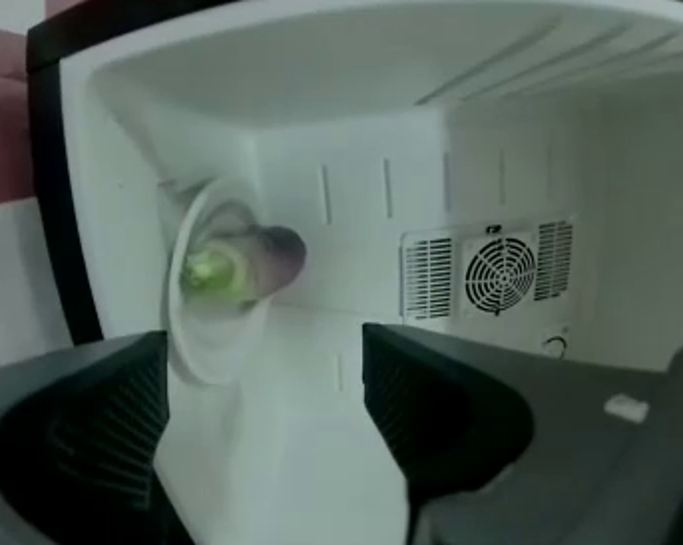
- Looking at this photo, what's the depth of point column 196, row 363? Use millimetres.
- ~157 mm
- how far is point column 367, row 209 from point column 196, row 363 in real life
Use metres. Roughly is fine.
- ~0.21 m
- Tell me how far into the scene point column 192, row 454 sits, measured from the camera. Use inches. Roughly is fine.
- ~6 in
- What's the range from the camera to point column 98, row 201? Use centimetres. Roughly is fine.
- ~8 cm
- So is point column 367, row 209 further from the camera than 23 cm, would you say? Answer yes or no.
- yes
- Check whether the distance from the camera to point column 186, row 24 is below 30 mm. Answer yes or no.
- no
